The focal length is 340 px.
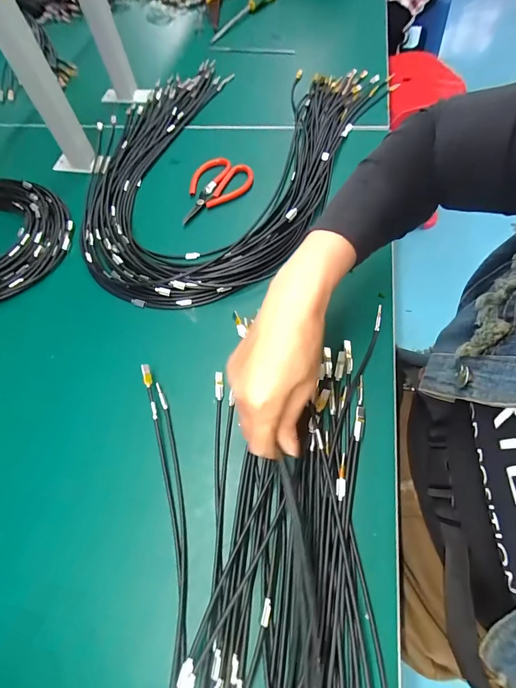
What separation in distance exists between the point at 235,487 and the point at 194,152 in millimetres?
511

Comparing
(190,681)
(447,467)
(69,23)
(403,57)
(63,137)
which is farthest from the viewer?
(403,57)

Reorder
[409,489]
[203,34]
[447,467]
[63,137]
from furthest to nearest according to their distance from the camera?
[203,34], [63,137], [409,489], [447,467]

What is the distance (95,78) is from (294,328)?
722 millimetres

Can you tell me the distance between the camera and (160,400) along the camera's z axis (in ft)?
1.120

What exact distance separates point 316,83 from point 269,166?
150 mm

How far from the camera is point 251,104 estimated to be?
2.680 feet

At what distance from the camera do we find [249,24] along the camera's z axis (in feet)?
2.355

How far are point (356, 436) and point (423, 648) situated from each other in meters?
0.234

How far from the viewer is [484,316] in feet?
0.711

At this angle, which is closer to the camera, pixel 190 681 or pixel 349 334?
pixel 190 681

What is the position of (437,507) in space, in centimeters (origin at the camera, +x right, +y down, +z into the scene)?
(16.1, 14.7, 30.8)

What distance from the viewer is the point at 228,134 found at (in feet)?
1.823

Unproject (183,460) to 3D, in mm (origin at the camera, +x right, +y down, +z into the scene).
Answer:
(-70, 110, 323)

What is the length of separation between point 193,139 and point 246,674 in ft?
2.182

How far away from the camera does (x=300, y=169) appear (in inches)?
18.33

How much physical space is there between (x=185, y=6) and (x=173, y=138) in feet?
1.621

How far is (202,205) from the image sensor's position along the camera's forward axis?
1.523ft

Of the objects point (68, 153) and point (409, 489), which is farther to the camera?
point (68, 153)

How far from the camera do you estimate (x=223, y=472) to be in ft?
1.041

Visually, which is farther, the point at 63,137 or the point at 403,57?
the point at 403,57

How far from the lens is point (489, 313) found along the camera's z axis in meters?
0.215

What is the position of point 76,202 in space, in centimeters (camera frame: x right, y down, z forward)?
(-30.7, -24.0, 57.8)
